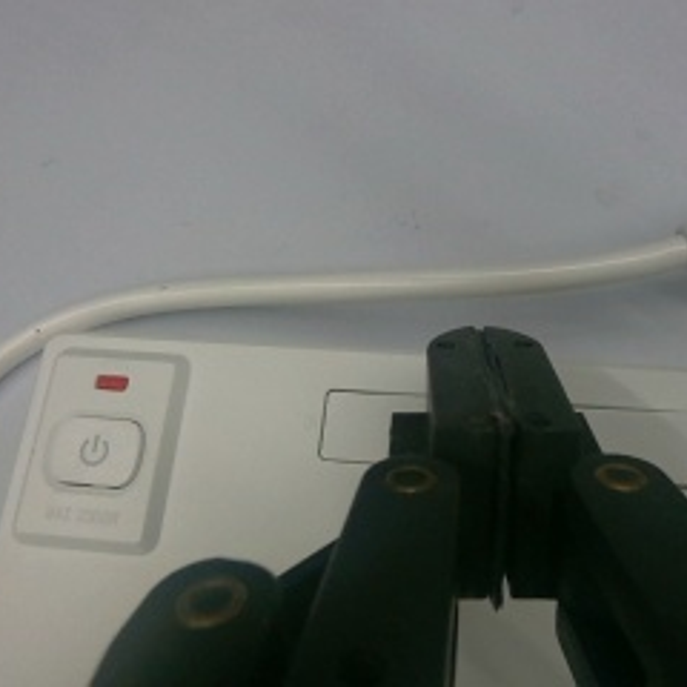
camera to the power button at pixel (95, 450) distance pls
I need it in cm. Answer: 12.2 centimeters or so.
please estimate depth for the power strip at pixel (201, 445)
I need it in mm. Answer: It's roughly 122 millimeters from the lens.
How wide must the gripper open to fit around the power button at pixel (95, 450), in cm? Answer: About 1.3 centimeters, judging by the image.
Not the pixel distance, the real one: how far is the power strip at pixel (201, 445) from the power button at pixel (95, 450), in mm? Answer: That's roughly 21 millimeters.
